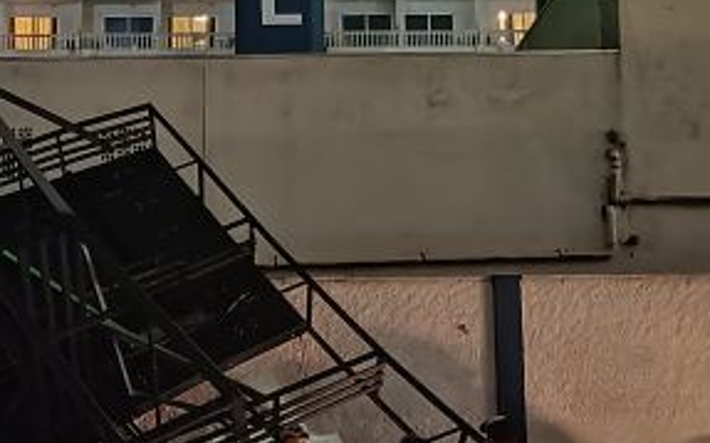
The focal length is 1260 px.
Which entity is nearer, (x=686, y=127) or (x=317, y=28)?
(x=686, y=127)

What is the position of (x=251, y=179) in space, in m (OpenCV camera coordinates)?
(-1.20, -0.48, 14.41)

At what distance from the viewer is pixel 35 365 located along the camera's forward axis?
791cm

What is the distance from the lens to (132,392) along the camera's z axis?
8.35 meters

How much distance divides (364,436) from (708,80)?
619cm

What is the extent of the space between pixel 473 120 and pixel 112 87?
13.7 feet

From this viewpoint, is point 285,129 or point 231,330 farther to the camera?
point 285,129

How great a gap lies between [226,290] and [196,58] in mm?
5575

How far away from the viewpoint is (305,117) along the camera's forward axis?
14.5 meters

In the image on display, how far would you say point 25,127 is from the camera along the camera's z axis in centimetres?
1419

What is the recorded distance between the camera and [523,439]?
11.5 m

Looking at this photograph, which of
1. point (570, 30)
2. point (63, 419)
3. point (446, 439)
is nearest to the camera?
point (63, 419)

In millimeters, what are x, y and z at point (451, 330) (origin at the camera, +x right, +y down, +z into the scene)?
(871, 998, 11628)

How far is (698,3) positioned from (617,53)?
1.06 metres

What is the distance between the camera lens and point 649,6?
48.4 ft

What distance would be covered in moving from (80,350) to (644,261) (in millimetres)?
7828

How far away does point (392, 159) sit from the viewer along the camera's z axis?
47.7 ft

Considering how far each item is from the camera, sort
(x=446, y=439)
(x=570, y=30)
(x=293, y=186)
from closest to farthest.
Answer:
1. (x=446, y=439)
2. (x=293, y=186)
3. (x=570, y=30)

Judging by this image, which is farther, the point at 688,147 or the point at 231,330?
the point at 688,147

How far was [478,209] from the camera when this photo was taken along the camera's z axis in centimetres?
1448

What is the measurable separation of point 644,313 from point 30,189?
5613mm

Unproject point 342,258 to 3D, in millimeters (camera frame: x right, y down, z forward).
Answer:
(-150, 419, 14212)

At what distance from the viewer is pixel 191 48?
60356 mm
